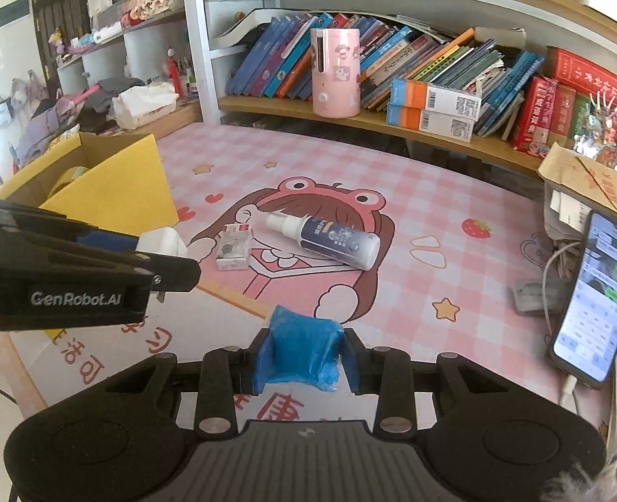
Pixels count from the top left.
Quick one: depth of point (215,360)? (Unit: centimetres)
8.6cm.
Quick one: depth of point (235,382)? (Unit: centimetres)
9.2cm.
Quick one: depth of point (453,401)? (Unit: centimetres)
6.3cm.
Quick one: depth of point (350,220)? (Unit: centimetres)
34.8cm.
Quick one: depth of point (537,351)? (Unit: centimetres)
20.6cm.
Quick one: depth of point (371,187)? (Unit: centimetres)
40.1cm.
